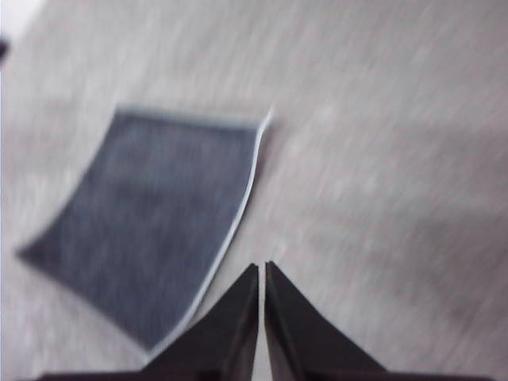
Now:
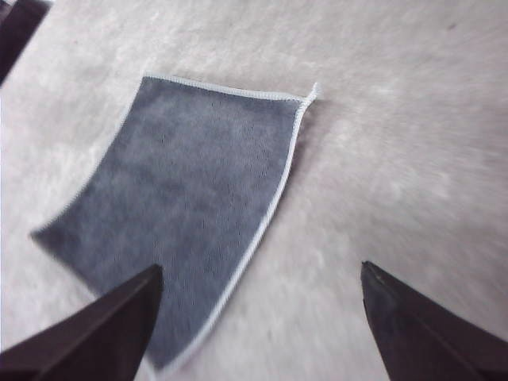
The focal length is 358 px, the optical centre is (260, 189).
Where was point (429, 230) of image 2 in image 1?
[362, 214]
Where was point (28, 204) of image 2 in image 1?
[1, 231]
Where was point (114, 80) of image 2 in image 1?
[86, 112]
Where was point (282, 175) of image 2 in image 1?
[247, 185]
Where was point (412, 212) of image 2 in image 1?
[349, 202]
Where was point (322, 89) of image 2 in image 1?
[276, 113]
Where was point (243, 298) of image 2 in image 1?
[220, 286]
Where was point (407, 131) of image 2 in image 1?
[342, 142]
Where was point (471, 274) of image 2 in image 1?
[393, 242]
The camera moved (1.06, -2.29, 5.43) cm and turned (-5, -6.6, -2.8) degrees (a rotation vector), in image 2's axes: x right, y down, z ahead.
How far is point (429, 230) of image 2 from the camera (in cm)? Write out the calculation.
Match in image 1: (362, 214)
Lens distortion: small
Without the rotation = (362, 214) rotated by (5, 6.6, 2.8) degrees = (407, 189)
Parallax in y = 189 - 230 = -41 px
Pixels from centre = 189 - 189 = 0 px
Depth = (focal length * move down - pixels from centre * move ahead) / parallax = (358 * (-2.29) - 0 * 5.43) / (-41) = (-819.82 - 0) / (-41) = -819.82 / (-41) = 20.0 cm
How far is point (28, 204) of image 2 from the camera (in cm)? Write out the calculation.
Match in image 1: (1, 231)
Lens distortion: small
Without the rotation = (1, 231) rotated by (5, 6.6, 2.8) degrees = (59, 187)
Parallax in x = 59 - 28 = 31 px
Pixels from centre = 59 - 260 = -201 px
Depth = (focal length * move right - pixels from centre * move ahead) / parallax = (358 * 1.06 - (-201) * 5.43) / 31 = (379.48 - (-1091.43)) / 31 = 1470.91 / 31 = 47.4 cm
